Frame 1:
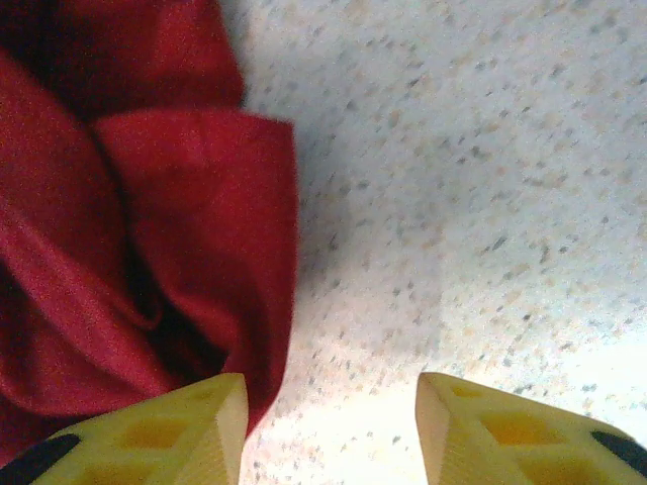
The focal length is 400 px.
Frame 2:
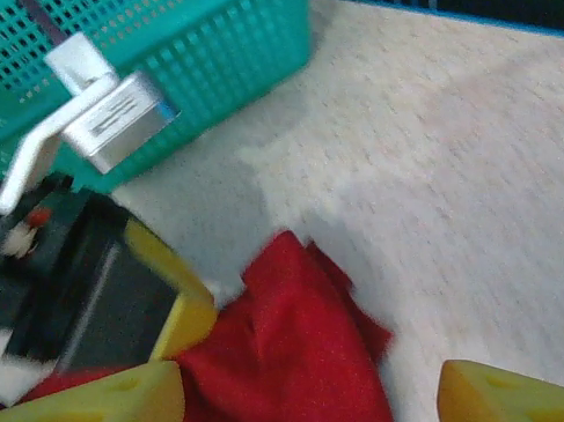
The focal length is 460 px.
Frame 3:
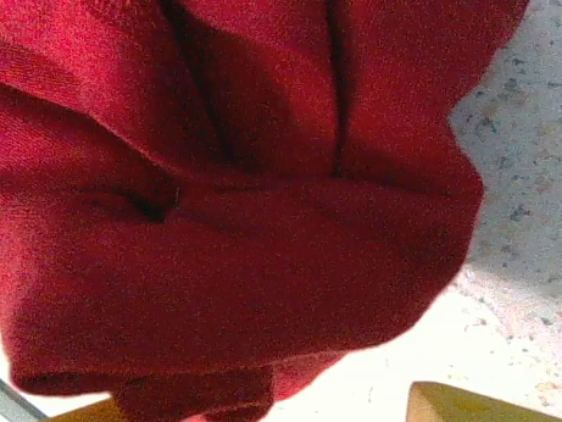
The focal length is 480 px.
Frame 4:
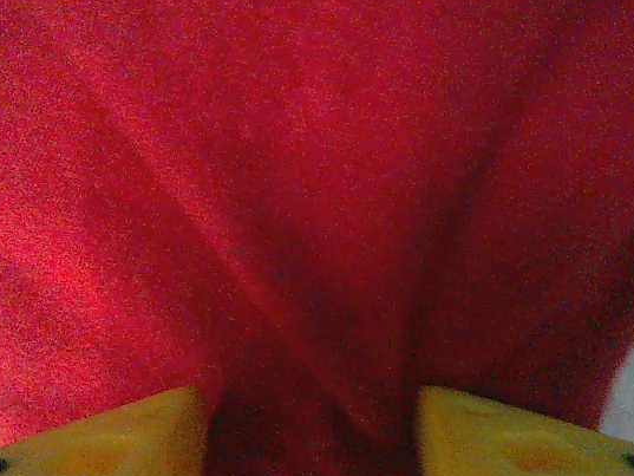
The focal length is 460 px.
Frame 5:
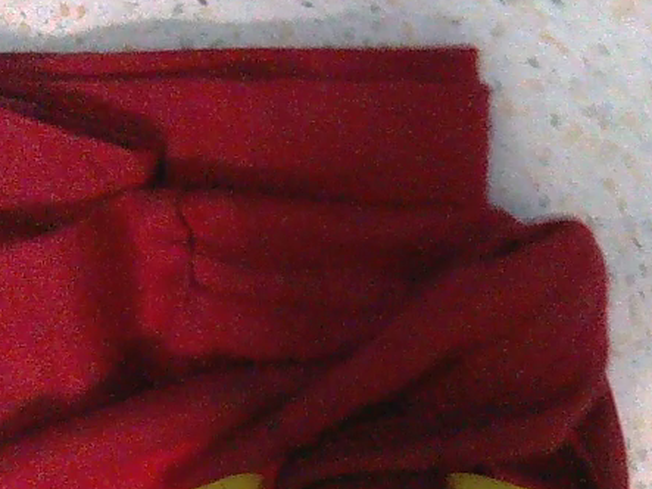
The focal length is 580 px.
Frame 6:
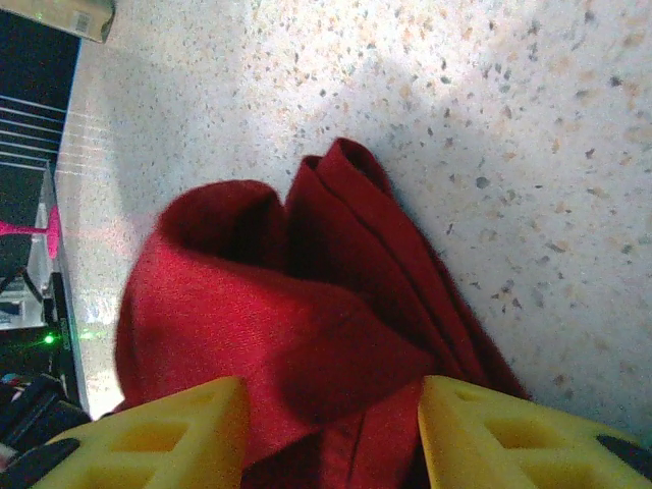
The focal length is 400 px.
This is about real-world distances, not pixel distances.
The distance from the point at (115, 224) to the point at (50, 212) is 33.0cm.
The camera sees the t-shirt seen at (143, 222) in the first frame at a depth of 13.0cm.
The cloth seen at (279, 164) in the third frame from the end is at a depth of 8.6cm.
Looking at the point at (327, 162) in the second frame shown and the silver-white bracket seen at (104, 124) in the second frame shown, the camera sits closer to the silver-white bracket seen at (104, 124) in the second frame shown.
